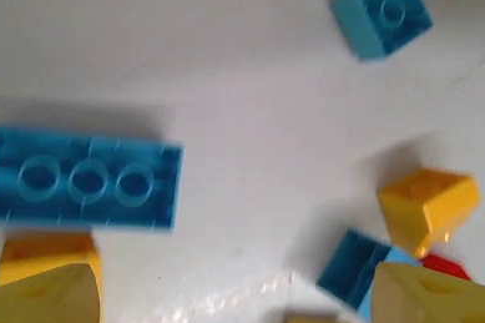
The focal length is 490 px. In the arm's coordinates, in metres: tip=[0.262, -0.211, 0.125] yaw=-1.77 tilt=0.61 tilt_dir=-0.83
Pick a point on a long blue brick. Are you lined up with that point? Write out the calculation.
Long blue brick: pixel (82, 177)
Going straight down, the gripper lands at: (141, 213)
Error right in the picture ≈ -0.019 m
Error up in the picture ≈ 0.013 m
Picture right, in the arm's axes = (cos(yaw), sin(yaw)) = (cos(-1.77), sin(-1.77)) = (-0.198, -0.980)
Picture up, in the arm's axes = (-sin(yaw), cos(yaw)) = (0.980, -0.198)
Move = error right × picture right + error up × picture up = -0.019 × (-0.198, -0.980) + 0.013 × (0.980, -0.198) = (0.017, 0.016) m
Target = tip + move = (0.262, -0.211) + (0.017, 0.016) = (0.279, -0.195) m
Length of the move = √(0.017² + 0.016²) = 0.023 m
Lined up (within 0.02 m)? 0.023 ≥ 0.02, so no
